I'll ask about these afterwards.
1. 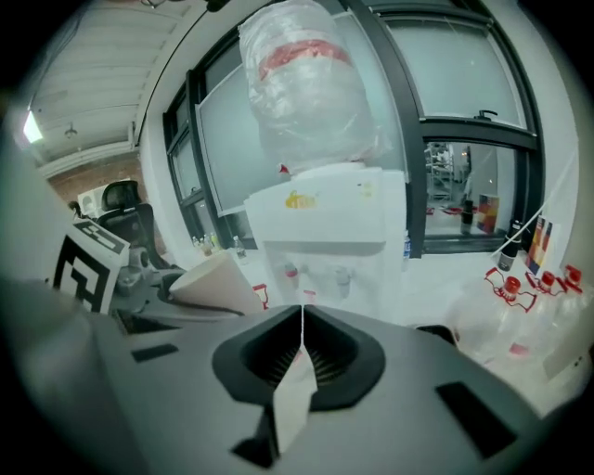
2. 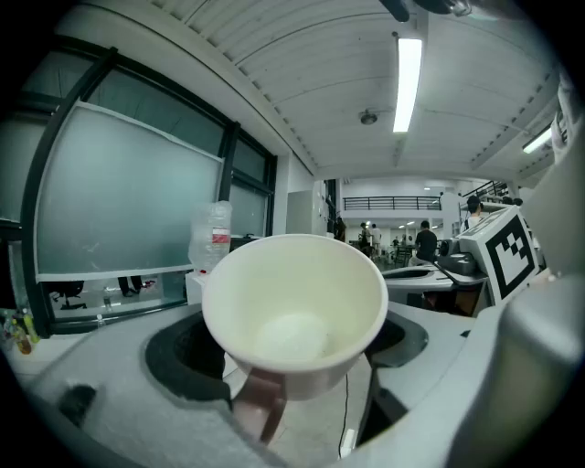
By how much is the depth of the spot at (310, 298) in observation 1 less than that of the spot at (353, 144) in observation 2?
172.8 cm
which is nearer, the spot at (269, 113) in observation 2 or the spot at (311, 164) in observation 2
the spot at (269, 113) in observation 2
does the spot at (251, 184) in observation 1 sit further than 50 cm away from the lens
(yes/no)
yes
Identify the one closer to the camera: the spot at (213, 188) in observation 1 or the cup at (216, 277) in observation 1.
the cup at (216, 277) in observation 1
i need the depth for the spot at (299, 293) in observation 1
36.5 cm
